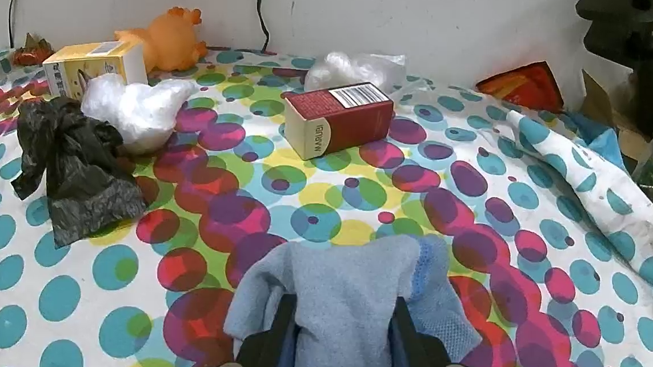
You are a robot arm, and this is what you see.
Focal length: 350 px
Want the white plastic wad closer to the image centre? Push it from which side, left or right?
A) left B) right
A
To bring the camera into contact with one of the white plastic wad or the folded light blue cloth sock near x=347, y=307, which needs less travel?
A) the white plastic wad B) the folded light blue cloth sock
B
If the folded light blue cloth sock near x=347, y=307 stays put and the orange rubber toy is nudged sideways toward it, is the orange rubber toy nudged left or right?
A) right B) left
A
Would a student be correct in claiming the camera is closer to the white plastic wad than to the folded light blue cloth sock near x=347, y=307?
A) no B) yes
A
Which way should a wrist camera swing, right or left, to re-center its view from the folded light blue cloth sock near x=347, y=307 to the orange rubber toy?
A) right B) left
B
